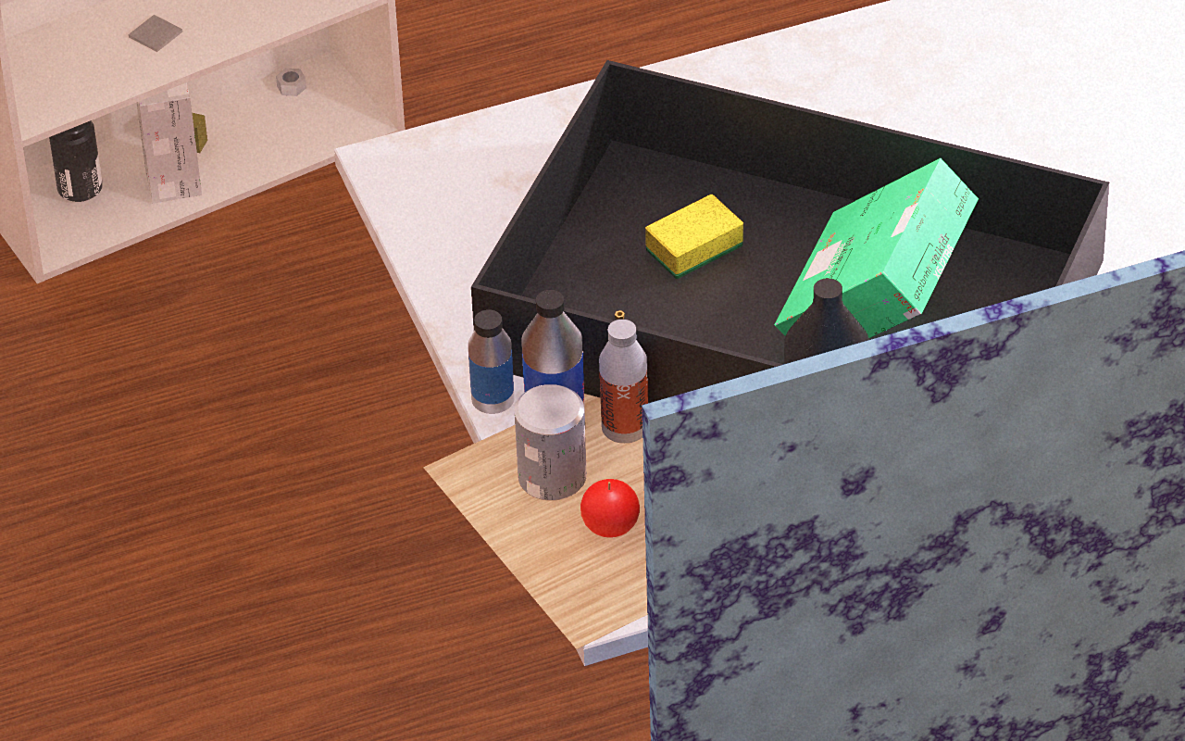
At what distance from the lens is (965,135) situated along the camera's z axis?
5.003 m

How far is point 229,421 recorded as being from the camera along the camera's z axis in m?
5.879

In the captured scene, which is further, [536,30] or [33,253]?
[536,30]

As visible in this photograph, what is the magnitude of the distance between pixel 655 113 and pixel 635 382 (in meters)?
0.466

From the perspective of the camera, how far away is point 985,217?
15.959ft

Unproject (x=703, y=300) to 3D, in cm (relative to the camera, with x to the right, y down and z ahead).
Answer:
(12.4, -7.8, 481.6)

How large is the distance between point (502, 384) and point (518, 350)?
5.6 centimetres

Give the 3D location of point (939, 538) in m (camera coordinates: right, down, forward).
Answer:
(0.335, 0.162, 4.150)

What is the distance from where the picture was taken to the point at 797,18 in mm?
6447

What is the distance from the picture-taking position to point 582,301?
482.0cm

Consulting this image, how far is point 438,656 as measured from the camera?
556.8 cm

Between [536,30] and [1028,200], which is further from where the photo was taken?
[536,30]

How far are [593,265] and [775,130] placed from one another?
0.856 ft

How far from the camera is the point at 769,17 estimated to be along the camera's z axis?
645.0 centimetres

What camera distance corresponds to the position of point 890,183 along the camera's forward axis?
15.682 feet

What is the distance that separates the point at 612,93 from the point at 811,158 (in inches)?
9.65

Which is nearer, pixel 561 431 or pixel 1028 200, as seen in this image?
pixel 561 431
